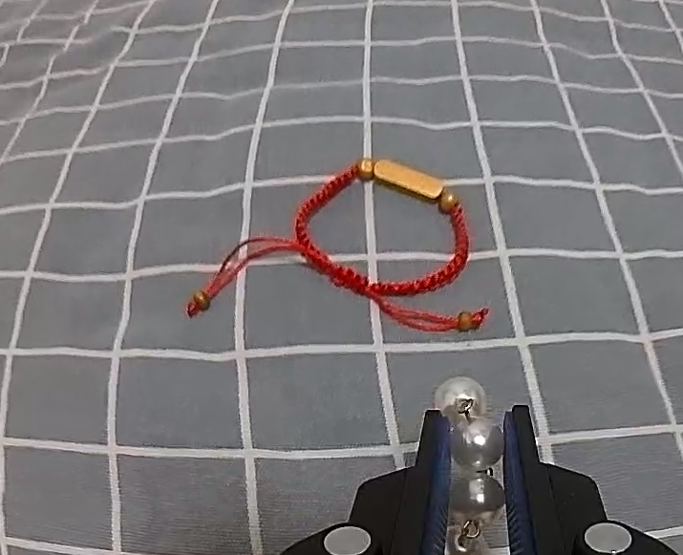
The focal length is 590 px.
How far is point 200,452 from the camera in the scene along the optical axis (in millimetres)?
186

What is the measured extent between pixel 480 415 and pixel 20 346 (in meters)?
0.183

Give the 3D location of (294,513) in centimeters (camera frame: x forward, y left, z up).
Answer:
(17.4, 1.7, -7.3)

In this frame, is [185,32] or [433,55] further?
[185,32]

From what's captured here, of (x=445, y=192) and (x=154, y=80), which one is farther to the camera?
(x=154, y=80)

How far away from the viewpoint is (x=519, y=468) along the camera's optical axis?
0.284 feet

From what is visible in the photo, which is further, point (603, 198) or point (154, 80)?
point (154, 80)

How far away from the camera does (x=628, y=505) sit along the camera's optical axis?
0.163m

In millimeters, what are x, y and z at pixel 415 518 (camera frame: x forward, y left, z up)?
(78, -9, -34)

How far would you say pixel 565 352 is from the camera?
193 mm

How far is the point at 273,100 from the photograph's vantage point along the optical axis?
27.6cm

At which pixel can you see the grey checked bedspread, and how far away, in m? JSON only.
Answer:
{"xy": [96, 95], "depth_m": 0.296}

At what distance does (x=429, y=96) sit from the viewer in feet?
0.886

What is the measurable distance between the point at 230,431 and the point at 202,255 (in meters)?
0.072

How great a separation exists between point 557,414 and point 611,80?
7.62 inches

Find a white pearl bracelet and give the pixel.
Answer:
[474, 486]

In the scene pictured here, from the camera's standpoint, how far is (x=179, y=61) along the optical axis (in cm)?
30.7

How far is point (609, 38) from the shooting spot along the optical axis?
0.991 feet

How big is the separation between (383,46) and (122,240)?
16.6 cm
